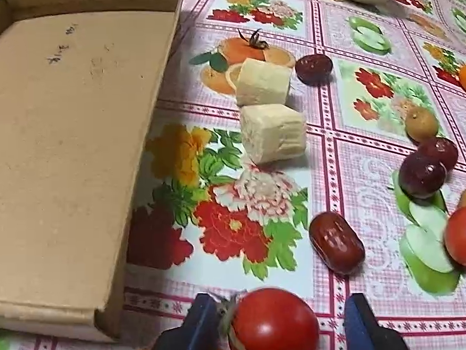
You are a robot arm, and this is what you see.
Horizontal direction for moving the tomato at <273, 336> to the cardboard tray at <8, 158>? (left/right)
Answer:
left
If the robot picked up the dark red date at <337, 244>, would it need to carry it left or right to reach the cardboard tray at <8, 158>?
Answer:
left
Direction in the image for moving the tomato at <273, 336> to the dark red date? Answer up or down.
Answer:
up
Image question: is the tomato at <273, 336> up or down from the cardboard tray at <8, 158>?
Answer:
down
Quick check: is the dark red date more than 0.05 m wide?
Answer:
no
